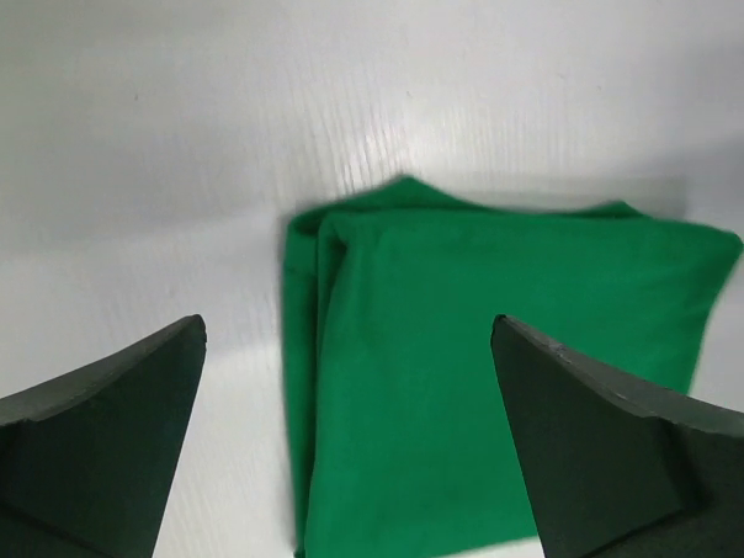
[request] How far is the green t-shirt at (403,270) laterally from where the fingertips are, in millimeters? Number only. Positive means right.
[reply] +29
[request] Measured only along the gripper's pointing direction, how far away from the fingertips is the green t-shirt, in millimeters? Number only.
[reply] 66
